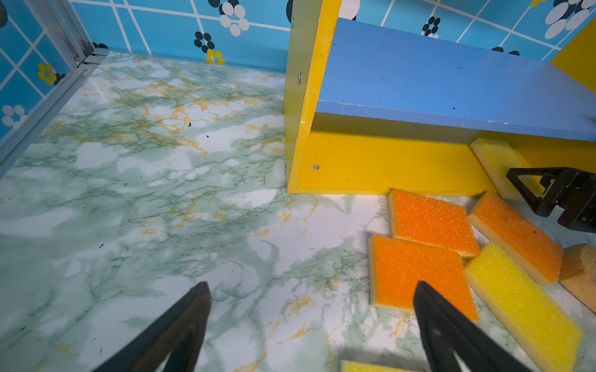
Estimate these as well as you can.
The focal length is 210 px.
How long is a straight line from the fingertips to the pale yellow sponge at (547, 334)? Tell me briefly.
Roughly 32.1 centimetres.

How long is a straight line from the fingertips to the overhanging blue board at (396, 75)? Tell me briefly.
Roughly 23.7 centimetres.

